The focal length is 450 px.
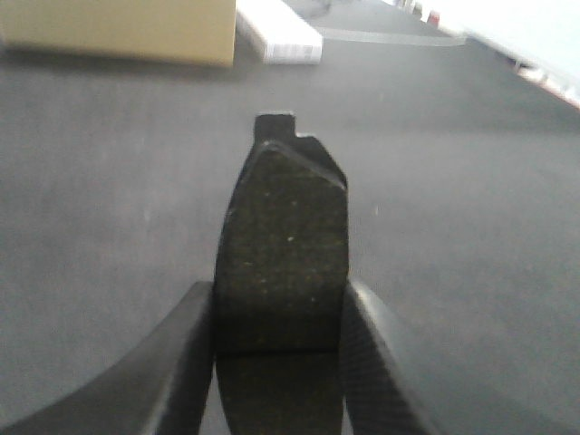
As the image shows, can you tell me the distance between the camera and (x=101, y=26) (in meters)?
0.890

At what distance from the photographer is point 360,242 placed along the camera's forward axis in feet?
1.662

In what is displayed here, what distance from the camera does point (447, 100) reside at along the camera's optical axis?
0.943 meters

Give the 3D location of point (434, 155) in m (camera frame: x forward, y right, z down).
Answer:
(0.716, 0.248, -0.067)

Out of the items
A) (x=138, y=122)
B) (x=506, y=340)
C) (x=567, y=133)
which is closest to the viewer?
(x=506, y=340)

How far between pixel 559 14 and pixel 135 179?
43.81 inches

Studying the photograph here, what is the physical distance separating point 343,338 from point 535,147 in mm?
804

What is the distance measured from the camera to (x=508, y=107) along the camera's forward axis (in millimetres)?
946

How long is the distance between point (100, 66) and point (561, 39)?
107.1 centimetres

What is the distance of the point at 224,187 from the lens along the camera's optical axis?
0.567 m

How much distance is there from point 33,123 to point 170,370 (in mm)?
668

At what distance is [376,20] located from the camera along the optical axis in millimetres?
1515

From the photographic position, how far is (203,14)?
89.8 centimetres

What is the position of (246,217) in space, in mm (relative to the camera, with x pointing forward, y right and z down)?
(118, -9, 5)

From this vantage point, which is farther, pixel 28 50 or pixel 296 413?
pixel 28 50

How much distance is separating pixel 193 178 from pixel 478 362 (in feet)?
1.241

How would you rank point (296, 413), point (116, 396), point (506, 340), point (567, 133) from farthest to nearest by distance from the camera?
point (567, 133), point (506, 340), point (296, 413), point (116, 396)

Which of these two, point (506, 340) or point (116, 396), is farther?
point (506, 340)

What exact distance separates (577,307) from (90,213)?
52.4 centimetres

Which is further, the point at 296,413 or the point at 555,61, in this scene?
the point at 555,61

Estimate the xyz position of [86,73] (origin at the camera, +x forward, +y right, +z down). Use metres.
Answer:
(0.828, -0.355, -0.228)

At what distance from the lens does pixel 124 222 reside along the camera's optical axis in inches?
19.20

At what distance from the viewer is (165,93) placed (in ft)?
2.609
